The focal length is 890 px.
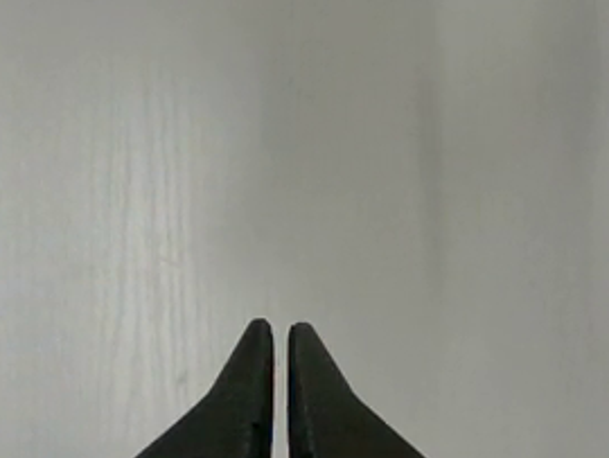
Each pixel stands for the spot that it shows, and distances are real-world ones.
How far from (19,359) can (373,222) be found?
14.8cm

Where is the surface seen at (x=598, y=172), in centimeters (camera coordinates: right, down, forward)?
(14.4, -2.8, 43.3)

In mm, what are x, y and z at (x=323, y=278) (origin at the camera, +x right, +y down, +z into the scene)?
(8, 20, 352)

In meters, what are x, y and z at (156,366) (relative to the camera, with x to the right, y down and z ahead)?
(-0.053, 0.050, 0.319)

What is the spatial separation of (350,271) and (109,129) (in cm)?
11.7

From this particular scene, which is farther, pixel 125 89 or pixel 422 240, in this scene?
pixel 422 240

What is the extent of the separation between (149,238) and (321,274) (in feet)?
0.246

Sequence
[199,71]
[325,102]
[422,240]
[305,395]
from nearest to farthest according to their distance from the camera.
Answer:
[305,395] → [199,71] → [325,102] → [422,240]

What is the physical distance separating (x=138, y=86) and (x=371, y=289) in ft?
0.424

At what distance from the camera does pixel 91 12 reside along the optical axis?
287mm

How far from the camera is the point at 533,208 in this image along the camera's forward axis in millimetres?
412

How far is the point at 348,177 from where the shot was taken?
352 mm

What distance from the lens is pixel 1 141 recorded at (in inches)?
10.93

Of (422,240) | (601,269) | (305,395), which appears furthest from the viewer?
(601,269)

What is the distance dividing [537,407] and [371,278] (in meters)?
0.130

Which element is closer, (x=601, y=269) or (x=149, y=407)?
(x=149, y=407)

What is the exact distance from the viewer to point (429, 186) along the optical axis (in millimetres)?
376

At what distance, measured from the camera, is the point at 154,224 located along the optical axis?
31.0cm

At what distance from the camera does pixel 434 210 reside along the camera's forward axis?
0.379m

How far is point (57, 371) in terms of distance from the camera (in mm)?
298

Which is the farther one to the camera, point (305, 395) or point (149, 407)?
point (149, 407)

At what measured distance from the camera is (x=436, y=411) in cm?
39.7

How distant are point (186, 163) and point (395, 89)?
0.097 m
